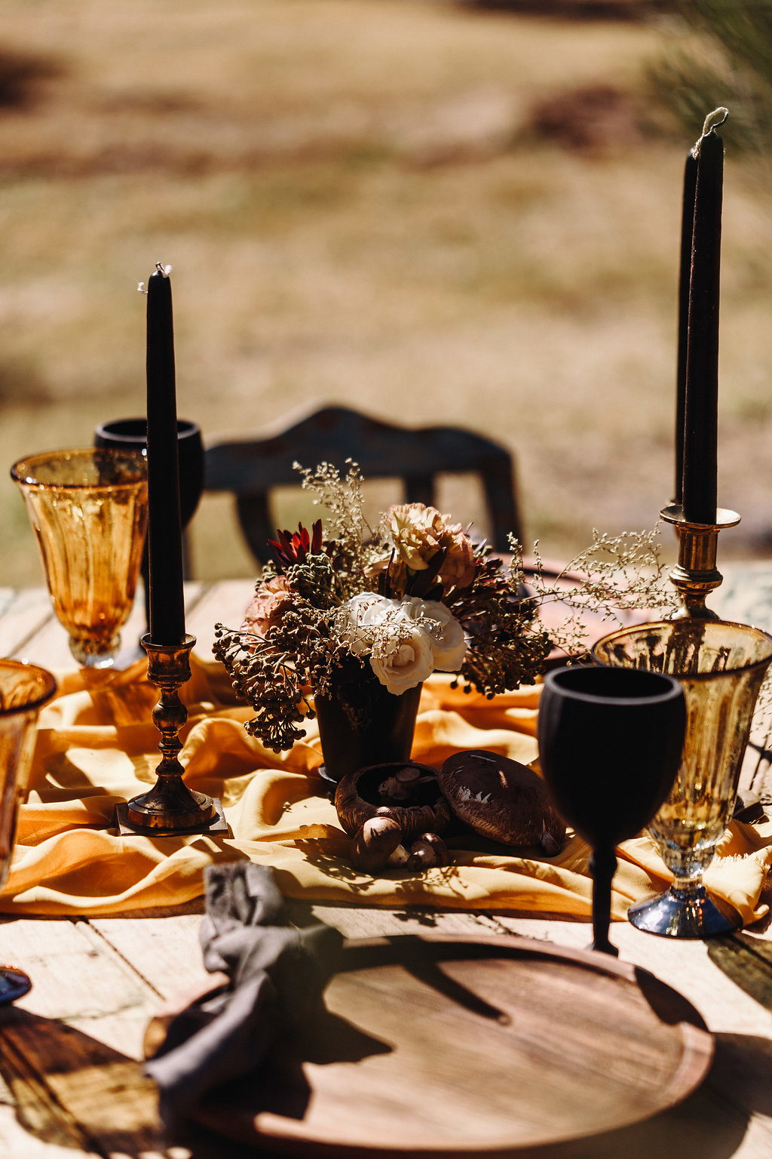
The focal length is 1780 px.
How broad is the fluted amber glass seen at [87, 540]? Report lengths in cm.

8.6 cm

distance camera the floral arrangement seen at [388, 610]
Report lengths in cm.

124.5 cm

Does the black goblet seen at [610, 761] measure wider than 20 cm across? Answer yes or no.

no

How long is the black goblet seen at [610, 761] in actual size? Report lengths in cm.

16.2 cm

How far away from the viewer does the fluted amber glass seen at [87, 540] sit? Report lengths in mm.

1449 mm

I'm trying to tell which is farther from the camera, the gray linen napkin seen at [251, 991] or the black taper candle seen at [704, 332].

the black taper candle

